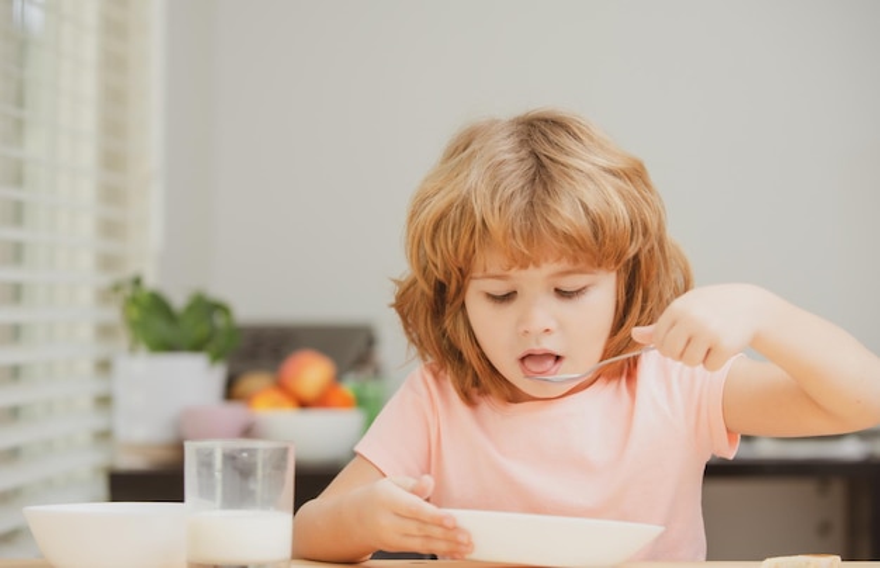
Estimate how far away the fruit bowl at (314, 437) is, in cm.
298.3
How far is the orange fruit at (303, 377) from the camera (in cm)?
319.9
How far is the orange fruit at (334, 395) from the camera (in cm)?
319.9
